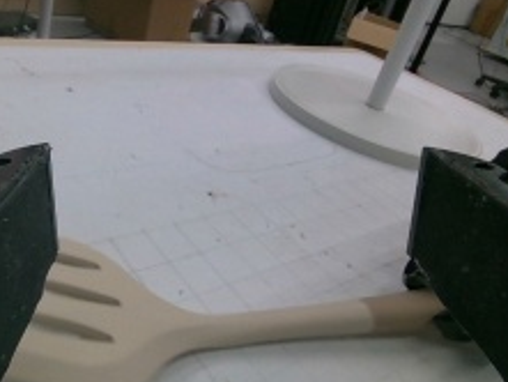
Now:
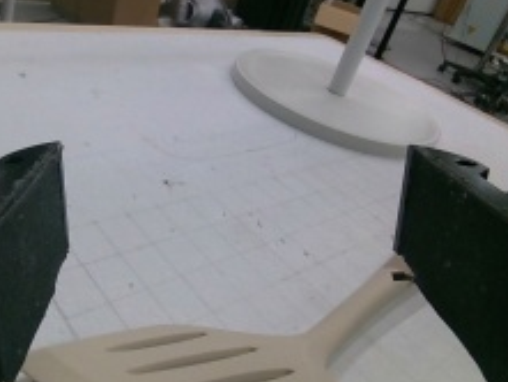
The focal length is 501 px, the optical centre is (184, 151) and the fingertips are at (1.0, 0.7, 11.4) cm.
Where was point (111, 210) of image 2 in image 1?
[159, 220]
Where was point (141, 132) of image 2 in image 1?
[184, 145]
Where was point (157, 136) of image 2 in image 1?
[200, 149]
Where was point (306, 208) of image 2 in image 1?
[349, 221]
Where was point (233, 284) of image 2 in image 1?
[278, 293]
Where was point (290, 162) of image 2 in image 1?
[331, 175]
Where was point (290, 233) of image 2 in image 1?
[333, 245]
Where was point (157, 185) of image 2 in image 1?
[202, 196]
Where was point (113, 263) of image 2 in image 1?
[163, 271]
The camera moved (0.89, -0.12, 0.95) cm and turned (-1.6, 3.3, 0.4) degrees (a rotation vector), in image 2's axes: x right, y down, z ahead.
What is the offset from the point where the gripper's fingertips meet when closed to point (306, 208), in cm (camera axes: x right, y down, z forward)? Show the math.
Same point in image 1: (349, 221)
Lens distortion: small, but the shift is too small to rely on once the turn is undone
Depth by eye ≈ 31.7 cm
Right of the camera = (x - centre x) × depth / focal length = (306 - 184) × 31.7 / 501 = 7.7 cm
Down from the camera = (y - centre y) × depth / focal length = (208 - 151) × 31.7 / 501 = 3.6 cm
From the fingertips = (right, down, depth) - fingertips = (7.7, 3.6, 31.7) - (1.0, 0.7, 11.4) = (6.7, 2.9, 20.3) cm
Would the fingertips close on that exact spot? no
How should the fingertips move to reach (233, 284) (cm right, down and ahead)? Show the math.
Same point in image 1: (278, 293)
Lens distortion: small
Without the rotation = (278, 293) rotated by (1.6, -3.3, -0.4) degrees = (249, 276)
Parallax in x = 249 - 233 = 16 px
Pixels from centre = 249 - 184 = 65 px
Depth = (focal length × move right - pixels from centre × move ahead) / parallax = (501 × 0.89 - 65 × 0.95) / 16 = (445.89 - 61.75) / 16 = 384.14 / 16 = 24.0 cm
Right of the camera = (x - centre x) × depth / focal length = (233 - 184) × 24.0 / 501 = 2.3 cm
Down from the camera = (y - centre y) × depth / focal length = (284 - 151) × 24.0 / 501 = 6.4 cm
From the fingertips = (right, down, depth) - fingertips = (2.3, 6.4, 24.0) - (1.0, 0.7, 11.4) = (1.3, 5.7, 12.6) cm
Would the fingertips close on that exact spot? no
